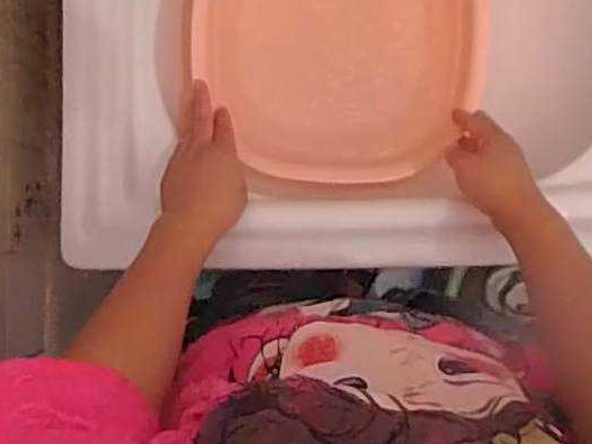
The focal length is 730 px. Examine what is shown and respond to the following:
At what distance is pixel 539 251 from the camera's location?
0.53m

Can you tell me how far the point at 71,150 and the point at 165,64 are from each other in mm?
122

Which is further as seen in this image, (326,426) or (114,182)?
(114,182)

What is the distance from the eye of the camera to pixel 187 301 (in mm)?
526

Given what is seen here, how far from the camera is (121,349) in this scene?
0.46 metres

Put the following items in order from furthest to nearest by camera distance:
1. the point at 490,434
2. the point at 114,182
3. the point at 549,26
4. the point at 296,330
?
1. the point at 549,26
2. the point at 114,182
3. the point at 296,330
4. the point at 490,434

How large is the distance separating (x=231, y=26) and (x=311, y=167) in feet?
0.60

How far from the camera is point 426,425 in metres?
0.37

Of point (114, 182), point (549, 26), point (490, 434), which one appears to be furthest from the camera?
point (549, 26)

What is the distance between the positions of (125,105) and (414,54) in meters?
0.31

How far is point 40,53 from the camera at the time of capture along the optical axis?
796mm

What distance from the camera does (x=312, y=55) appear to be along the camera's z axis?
0.79 metres

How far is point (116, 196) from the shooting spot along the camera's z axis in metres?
0.68

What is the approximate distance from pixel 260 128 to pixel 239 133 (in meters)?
0.03

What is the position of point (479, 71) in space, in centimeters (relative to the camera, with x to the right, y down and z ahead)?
(17.6, -14.5, 70.8)

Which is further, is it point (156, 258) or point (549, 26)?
point (549, 26)

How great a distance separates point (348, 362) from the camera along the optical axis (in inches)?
18.15

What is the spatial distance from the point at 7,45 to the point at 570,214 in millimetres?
564

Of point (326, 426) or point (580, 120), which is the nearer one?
point (326, 426)

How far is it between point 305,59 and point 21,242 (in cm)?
35.6

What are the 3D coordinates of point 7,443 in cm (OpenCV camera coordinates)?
(-14.2, 10.9, 36.0)

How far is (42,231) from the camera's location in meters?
0.79

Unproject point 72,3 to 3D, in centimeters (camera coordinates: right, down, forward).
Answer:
(-20.9, -20.4, 66.0)
